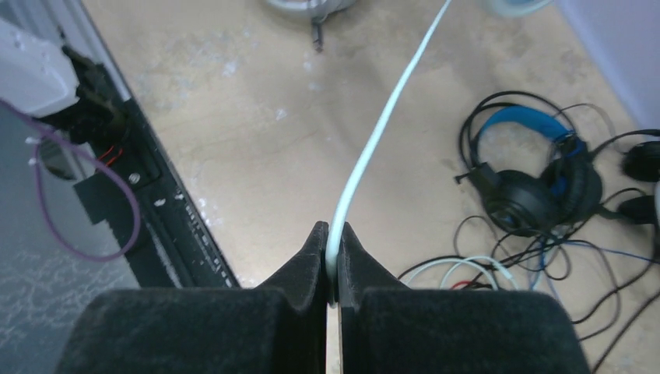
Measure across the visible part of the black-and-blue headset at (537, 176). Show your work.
True span ≈ 22.2 cm
Edge pixels: (476, 108), (578, 222)
Apparent span = √((578 − 476)² + (222 − 108)²) = 153 px
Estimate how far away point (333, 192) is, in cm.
52.2
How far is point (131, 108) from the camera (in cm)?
50.8
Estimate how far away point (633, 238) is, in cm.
55.4
